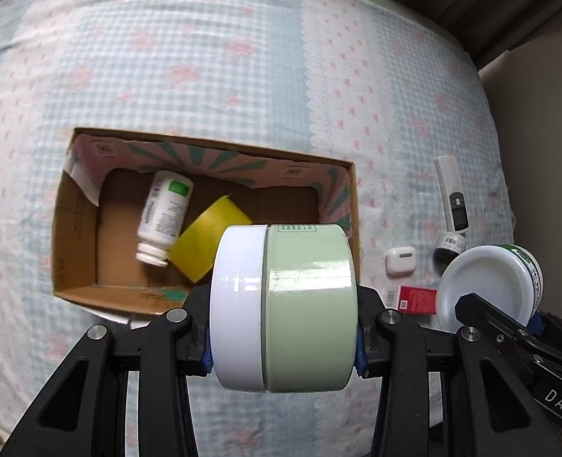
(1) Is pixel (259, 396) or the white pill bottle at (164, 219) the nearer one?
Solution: Going with the white pill bottle at (164, 219).
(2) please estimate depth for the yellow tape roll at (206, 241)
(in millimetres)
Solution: Close to 255 millimetres.
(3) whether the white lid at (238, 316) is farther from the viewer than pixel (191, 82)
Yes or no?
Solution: no
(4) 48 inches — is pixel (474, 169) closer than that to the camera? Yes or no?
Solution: yes
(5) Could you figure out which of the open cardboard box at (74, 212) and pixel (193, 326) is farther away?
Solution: I think the open cardboard box at (74, 212).
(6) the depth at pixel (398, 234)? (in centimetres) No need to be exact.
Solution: The camera is 43 centimetres from pixel (398, 234).
